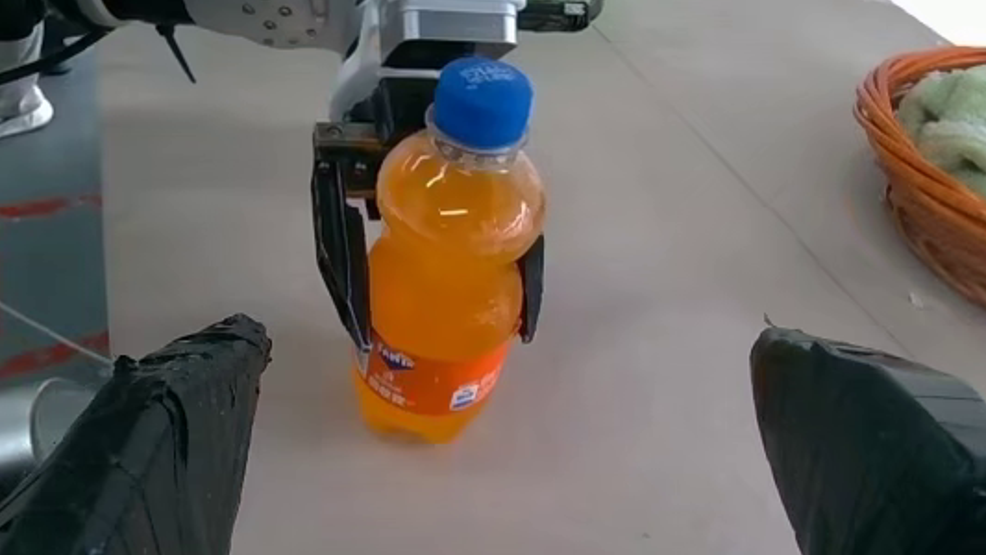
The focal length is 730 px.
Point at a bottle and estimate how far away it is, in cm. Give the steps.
Position in the image: (459, 193)
Opposite edges: (379, 235), (515, 260)
Apparent size = √((515 - 379)² + (260 - 235)²) = 138 px
Real size ≈ 4.4 cm
Depth = focal length × real size / apparent size = 730 × 4.4 / 138 = 23.3 cm
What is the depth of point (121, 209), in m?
0.37
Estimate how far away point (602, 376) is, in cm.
33.7
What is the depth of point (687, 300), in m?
0.38
